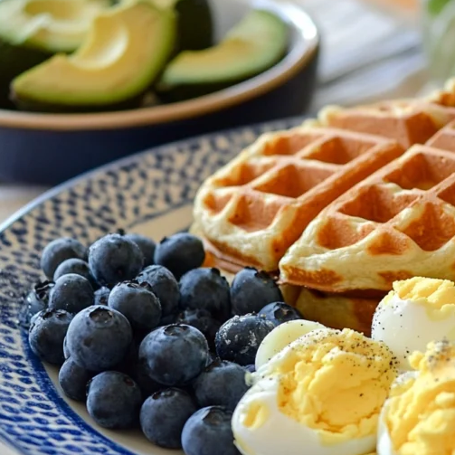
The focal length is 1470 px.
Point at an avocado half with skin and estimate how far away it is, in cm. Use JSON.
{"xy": [103, 64], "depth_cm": 57.7}
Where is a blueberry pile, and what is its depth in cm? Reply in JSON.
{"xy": [154, 337], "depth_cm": 41.3}
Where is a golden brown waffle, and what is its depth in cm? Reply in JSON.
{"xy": [425, 222], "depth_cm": 46.2}
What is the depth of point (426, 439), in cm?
37.3
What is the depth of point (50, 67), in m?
0.57
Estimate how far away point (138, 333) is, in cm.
42.9
